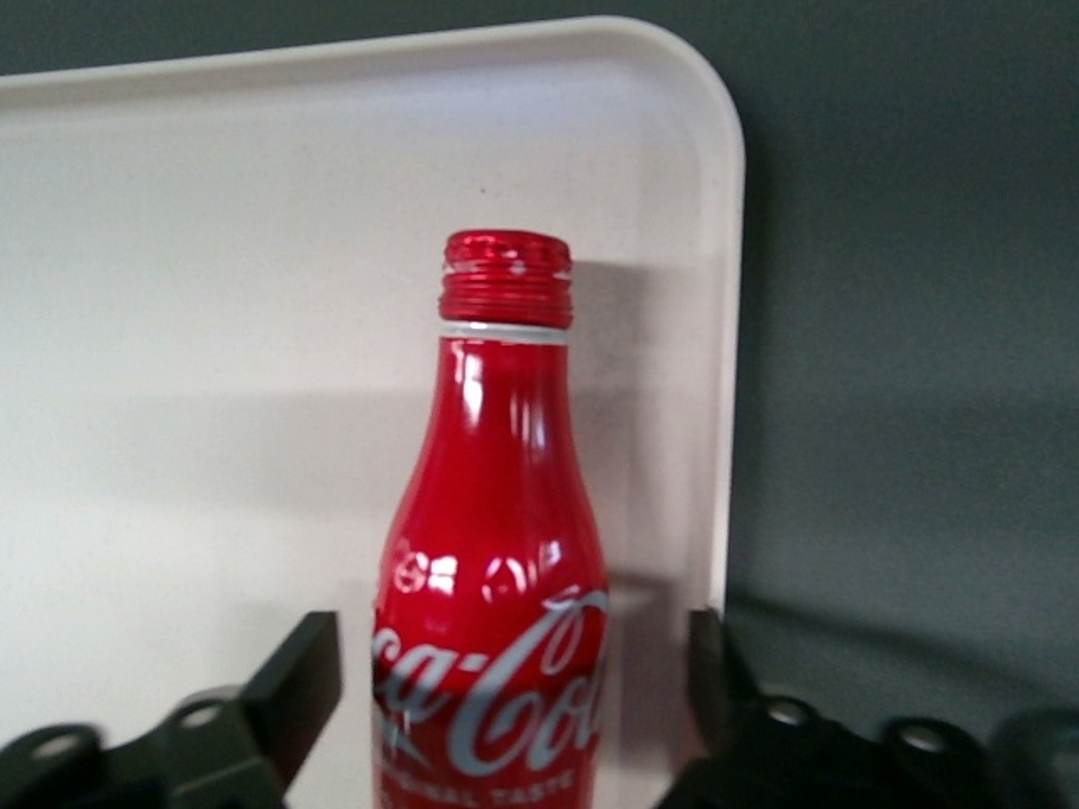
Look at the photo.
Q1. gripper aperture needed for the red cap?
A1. 2.6 cm.

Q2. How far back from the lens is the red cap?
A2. 13.1 cm.

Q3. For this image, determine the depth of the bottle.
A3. 12.4 cm.

